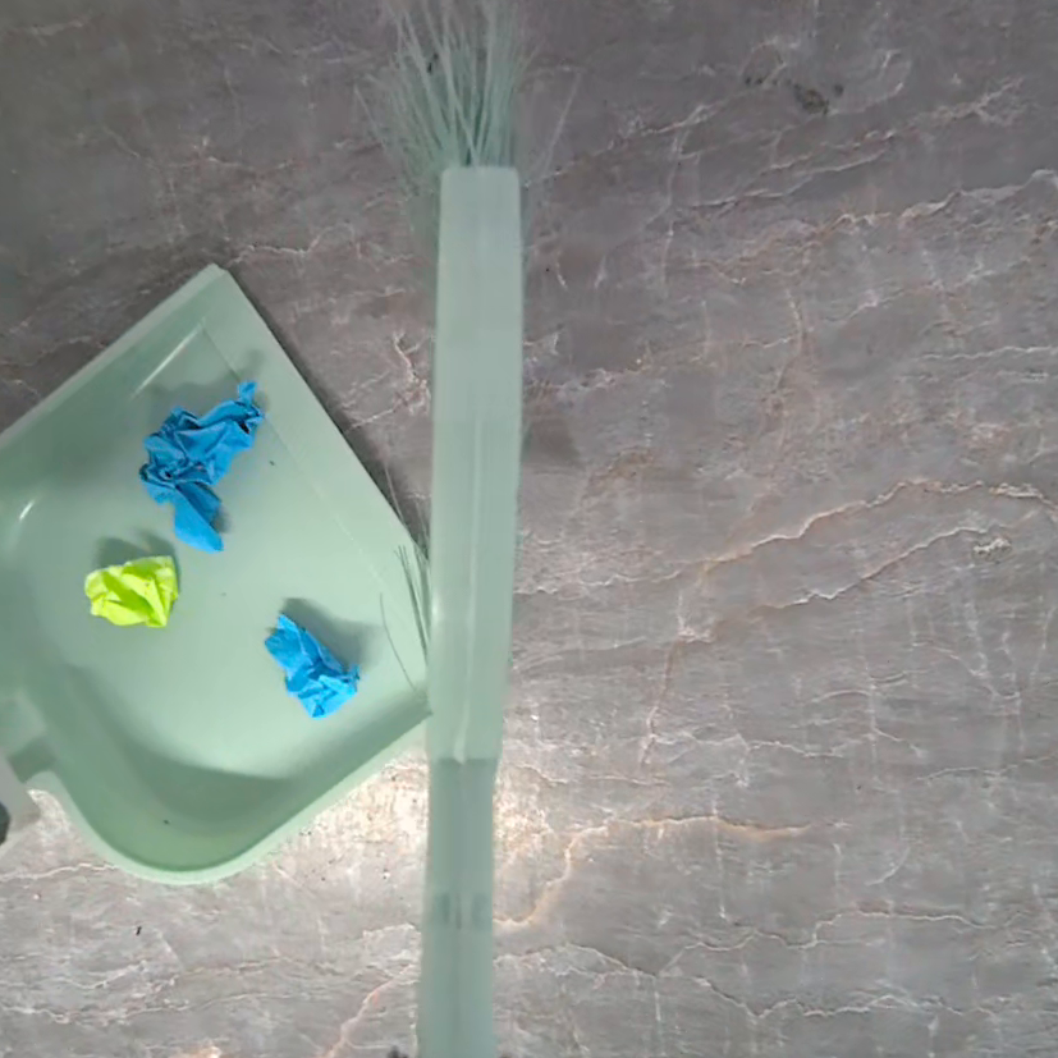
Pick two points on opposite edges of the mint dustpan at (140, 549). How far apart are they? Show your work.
Actual size ~ 15.1 cm
Edges: (35, 408), (328, 802)
Size in the image = sqrt((328 - 35)**2 + (802 - 408)**2) = 491 px
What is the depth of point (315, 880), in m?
0.311
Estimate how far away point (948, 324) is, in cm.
25.7
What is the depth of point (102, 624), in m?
0.293
